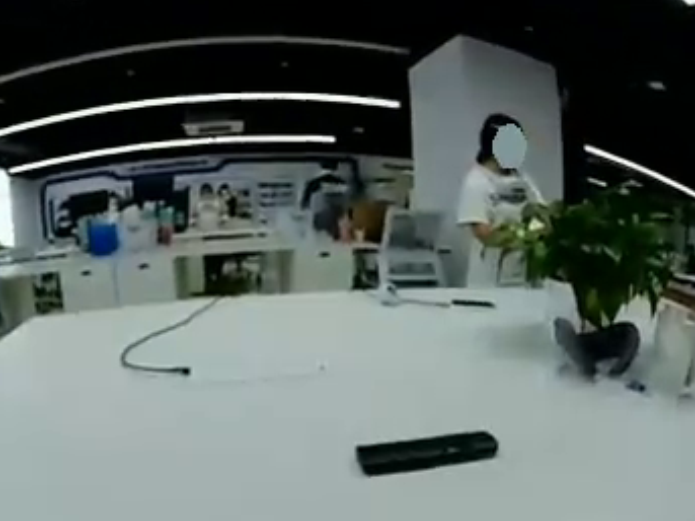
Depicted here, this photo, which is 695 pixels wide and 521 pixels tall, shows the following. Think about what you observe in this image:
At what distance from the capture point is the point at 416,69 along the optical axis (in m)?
3.687

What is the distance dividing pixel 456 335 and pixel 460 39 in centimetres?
290.2

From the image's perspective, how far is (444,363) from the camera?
659 millimetres

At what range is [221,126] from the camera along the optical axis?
15.868 feet

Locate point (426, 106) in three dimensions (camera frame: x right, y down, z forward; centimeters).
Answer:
(72.9, -136.9, 358.8)

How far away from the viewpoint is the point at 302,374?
60.4 cm

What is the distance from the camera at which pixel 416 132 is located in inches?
150.38

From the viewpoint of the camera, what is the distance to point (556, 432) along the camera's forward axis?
439 millimetres

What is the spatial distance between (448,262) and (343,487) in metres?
2.797

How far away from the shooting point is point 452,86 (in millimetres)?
3149

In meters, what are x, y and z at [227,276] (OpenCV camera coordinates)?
(-1.092, 0.137, 3.841)

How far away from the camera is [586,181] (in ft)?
11.143

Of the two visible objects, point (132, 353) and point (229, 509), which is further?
point (132, 353)

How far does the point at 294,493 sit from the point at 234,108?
515.8cm

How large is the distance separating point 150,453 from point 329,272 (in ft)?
8.099

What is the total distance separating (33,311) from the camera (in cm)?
268.6

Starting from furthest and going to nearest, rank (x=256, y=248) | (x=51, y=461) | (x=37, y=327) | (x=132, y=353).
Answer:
(x=256, y=248)
(x=37, y=327)
(x=132, y=353)
(x=51, y=461)

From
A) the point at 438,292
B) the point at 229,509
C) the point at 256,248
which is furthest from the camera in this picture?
the point at 256,248

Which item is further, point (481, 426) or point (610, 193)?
point (610, 193)

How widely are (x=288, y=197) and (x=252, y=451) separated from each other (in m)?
4.576

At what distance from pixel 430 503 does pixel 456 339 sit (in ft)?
1.648

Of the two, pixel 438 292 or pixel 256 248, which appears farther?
pixel 256 248

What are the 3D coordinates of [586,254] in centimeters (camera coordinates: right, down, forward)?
(42.4, -3.3, 67.8)
